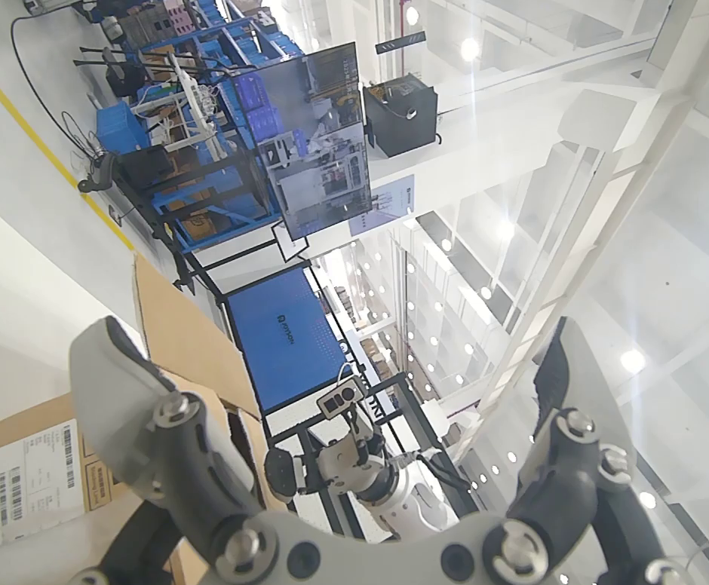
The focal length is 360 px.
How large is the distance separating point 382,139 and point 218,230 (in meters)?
1.934

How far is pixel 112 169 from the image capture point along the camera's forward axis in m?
2.309

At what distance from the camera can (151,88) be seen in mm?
3425

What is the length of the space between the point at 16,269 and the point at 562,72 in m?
5.260

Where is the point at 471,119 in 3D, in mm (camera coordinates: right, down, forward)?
(1338, -1995, 4092)

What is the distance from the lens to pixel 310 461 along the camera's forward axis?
425mm

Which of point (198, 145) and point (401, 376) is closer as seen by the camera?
point (401, 376)

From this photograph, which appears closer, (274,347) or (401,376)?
(401,376)

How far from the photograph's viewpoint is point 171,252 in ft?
10.045

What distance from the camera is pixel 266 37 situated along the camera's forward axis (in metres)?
4.639

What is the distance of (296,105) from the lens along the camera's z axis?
247.6cm

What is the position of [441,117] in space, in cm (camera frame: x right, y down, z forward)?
(101.2, -203.4, 417.3)

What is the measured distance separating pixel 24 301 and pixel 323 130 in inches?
100.65

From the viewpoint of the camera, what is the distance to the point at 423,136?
3933mm

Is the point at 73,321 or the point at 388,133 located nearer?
the point at 73,321

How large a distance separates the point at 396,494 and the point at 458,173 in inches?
170.67

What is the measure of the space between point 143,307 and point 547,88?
16.467ft

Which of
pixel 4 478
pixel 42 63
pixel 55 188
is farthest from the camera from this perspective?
pixel 42 63

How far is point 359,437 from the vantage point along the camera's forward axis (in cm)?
42.2

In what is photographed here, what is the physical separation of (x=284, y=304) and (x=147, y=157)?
1912mm

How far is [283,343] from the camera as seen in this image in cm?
370.1

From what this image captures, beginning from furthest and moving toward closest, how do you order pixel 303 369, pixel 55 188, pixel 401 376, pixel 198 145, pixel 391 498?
pixel 303 369
pixel 198 145
pixel 55 188
pixel 401 376
pixel 391 498

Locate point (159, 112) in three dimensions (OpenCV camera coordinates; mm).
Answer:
(-1679, -1550, 3215)
